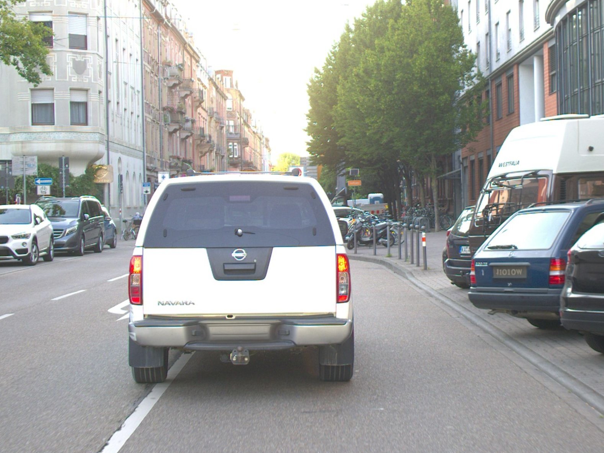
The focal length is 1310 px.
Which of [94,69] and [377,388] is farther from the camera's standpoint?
[94,69]

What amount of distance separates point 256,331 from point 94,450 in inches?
79.3

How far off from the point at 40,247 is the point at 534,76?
1128 inches

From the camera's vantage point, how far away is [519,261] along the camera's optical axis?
1403 cm

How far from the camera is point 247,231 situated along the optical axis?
32.4ft

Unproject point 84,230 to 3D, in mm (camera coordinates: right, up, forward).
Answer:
(-6699, -128, 40522)

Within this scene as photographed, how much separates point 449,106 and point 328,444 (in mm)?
48589

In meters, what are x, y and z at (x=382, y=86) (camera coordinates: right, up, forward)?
(3.62, 6.24, 58.86)

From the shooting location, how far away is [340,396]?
10352mm

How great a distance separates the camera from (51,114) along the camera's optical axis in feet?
208

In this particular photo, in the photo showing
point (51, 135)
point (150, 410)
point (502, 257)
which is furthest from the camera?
point (51, 135)

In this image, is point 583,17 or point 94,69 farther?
point 94,69

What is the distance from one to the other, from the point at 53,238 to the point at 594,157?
2160cm

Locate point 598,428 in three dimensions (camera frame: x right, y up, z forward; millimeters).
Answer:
(2030, -1373, 8992)

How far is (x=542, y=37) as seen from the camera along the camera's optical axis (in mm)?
52598

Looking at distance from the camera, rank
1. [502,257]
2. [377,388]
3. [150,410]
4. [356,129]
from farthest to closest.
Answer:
1. [356,129]
2. [502,257]
3. [377,388]
4. [150,410]

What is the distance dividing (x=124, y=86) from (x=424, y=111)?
22.8 meters

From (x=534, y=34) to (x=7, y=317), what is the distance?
4088 centimetres

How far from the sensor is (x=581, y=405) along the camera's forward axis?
10.0 meters

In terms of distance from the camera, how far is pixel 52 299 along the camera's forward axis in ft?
69.4

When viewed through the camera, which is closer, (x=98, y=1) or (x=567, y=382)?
(x=567, y=382)

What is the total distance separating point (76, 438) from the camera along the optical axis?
341 inches

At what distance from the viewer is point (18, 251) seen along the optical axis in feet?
111
